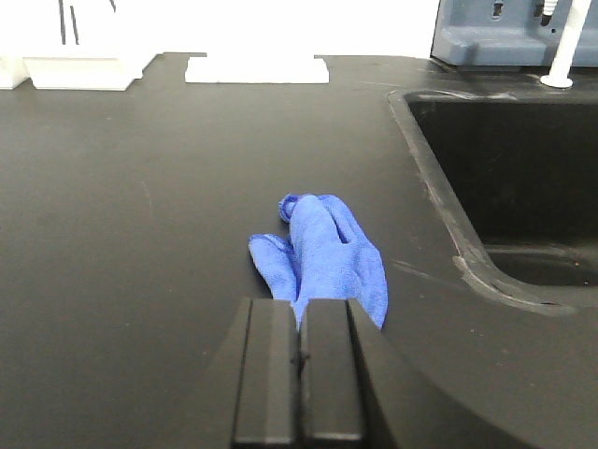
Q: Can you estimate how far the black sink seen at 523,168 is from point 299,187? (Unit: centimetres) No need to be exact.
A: That's roughly 45 cm.
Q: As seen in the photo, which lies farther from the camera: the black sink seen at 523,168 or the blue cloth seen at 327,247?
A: The black sink, by depth.
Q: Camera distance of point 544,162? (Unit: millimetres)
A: 720 mm, roughly.
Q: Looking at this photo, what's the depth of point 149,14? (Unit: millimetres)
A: Roughly 766 mm from the viewpoint.
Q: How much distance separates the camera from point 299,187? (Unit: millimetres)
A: 450 mm.
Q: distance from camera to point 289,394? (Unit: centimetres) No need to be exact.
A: Roughly 8 cm from the viewpoint.
